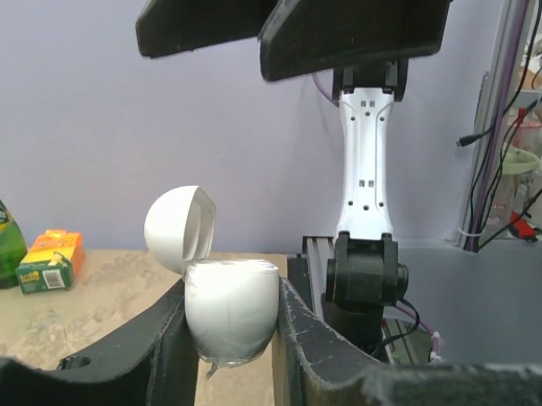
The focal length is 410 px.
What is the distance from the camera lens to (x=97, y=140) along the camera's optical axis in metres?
0.730

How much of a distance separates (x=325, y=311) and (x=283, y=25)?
46.5 cm

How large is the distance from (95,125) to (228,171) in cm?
24.9

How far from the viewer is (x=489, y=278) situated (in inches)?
25.96

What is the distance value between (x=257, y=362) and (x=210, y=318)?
0.432 m

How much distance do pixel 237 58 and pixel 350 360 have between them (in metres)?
0.658

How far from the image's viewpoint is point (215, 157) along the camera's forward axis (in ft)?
2.410

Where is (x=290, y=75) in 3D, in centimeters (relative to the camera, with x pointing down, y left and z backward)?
(-3.9, -0.6, -12.6)

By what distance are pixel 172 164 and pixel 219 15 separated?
0.587 m

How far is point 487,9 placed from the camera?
0.638m

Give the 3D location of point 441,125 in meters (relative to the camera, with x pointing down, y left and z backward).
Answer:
(-0.131, -0.288, -0.702)

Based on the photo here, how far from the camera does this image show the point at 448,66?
0.668m

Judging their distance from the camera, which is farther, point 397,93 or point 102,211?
point 102,211

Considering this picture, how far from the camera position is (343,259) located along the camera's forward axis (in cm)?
44.1

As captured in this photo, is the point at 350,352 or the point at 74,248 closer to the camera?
the point at 350,352

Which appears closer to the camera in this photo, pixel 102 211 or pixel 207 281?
pixel 207 281

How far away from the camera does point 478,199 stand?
2.354 feet

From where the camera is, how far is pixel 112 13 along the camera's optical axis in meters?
0.655

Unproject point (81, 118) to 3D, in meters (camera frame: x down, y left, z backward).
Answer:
(-0.150, 0.335, -0.716)

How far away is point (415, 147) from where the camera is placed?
28.24 inches

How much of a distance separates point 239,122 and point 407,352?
0.448 metres

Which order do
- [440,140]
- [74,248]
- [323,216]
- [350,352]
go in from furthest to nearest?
[323,216]
[440,140]
[74,248]
[350,352]

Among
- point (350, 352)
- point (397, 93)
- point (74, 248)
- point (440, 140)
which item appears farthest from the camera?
point (440, 140)
